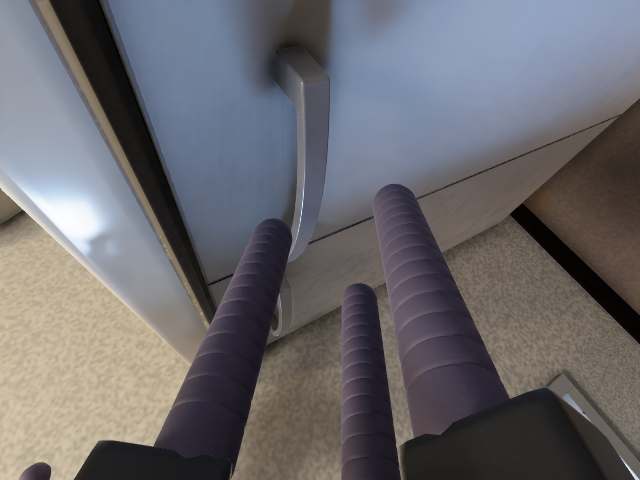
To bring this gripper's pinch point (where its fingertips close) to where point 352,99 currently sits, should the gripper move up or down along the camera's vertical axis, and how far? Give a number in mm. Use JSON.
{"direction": "up", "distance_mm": 71}

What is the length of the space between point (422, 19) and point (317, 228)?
152 millimetres

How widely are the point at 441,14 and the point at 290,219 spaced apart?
0.140 metres

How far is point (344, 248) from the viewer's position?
1.056ft

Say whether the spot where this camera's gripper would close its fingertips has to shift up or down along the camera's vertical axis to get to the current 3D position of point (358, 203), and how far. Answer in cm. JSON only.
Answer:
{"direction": "up", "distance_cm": 3.1}

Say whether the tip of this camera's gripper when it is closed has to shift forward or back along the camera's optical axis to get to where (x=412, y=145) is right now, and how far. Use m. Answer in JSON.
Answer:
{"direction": "forward", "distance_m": 0.082}

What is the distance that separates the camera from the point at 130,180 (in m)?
0.101

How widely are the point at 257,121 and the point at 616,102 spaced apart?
1.726ft

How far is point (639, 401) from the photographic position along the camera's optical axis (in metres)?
0.555

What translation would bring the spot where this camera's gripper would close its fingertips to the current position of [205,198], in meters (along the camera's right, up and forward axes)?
(-0.068, 0.022, 0.016)

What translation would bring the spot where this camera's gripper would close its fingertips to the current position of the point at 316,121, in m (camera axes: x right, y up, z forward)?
(-0.011, 0.045, -0.024)

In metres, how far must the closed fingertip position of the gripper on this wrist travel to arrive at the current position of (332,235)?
0.138

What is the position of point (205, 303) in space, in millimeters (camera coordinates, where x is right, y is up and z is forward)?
(-107, -59, 287)

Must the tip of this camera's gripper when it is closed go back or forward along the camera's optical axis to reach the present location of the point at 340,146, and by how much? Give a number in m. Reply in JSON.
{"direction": "forward", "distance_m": 0.039}

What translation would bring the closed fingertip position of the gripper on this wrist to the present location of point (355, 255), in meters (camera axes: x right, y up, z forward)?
(0.032, -0.018, 0.219)

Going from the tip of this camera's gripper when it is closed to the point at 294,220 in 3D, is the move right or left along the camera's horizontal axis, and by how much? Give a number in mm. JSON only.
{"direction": "left", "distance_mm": 23}

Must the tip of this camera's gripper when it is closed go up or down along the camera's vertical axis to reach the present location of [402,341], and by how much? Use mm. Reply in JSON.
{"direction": "down", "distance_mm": 20}

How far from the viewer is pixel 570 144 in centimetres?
46.8

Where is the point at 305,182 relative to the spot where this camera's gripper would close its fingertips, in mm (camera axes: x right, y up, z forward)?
(-16, 26, -6)

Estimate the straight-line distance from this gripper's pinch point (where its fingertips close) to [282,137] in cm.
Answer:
5.9
